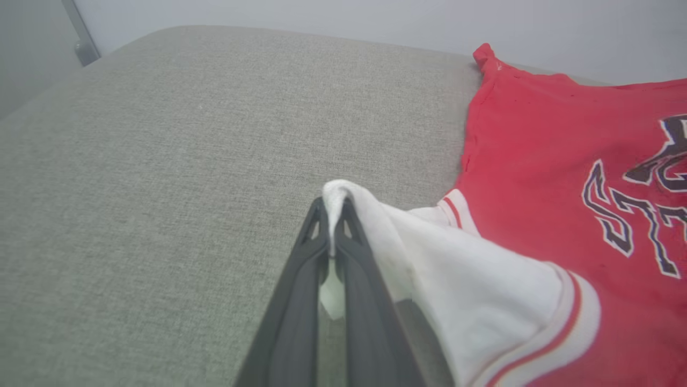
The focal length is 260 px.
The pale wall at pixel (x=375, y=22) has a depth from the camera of 52.2 cm.
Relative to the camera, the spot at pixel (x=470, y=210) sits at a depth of 16.7 cm.
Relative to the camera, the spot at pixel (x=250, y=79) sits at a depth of 25.7 cm.
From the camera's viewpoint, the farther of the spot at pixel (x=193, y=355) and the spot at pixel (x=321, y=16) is the spot at pixel (x=321, y=16).
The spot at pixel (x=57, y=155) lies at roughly 17.9 cm from the camera.
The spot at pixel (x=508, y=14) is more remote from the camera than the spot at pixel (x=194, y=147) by 29.3 cm.
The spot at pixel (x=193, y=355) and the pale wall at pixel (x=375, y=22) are 59.2 cm apart.
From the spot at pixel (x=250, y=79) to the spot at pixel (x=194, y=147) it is 10.4 cm.
